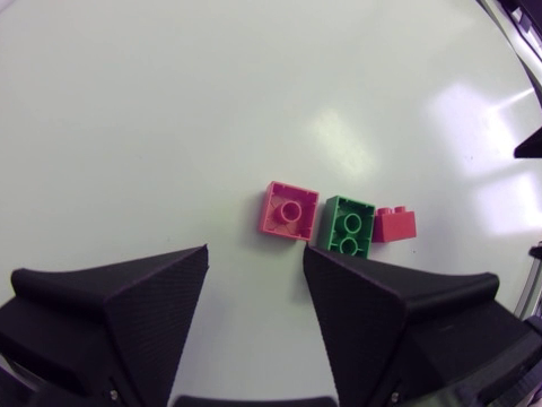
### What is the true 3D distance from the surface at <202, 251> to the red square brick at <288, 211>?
Straight line: 63 millimetres.

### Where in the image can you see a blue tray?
I don't see any blue tray in this image.

